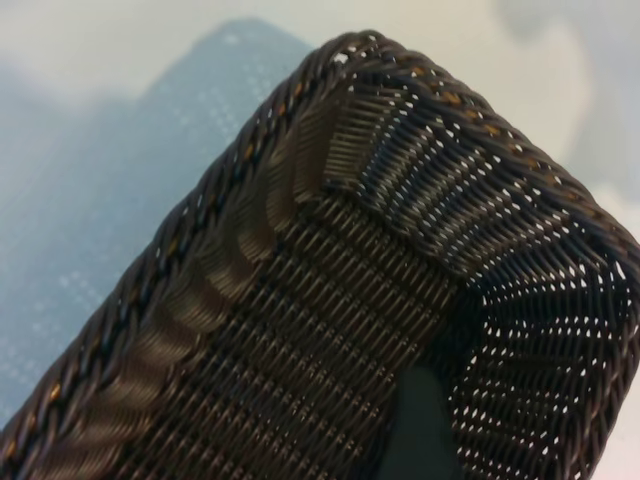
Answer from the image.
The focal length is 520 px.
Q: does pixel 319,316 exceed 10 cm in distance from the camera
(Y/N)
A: Y
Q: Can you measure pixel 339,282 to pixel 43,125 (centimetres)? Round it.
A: about 19 cm
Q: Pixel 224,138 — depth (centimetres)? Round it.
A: about 32 cm
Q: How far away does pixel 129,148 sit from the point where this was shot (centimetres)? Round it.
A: about 31 cm
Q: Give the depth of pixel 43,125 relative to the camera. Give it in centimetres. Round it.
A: about 30 cm
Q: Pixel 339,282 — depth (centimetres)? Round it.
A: about 31 cm
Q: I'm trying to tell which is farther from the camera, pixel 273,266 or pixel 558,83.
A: pixel 558,83
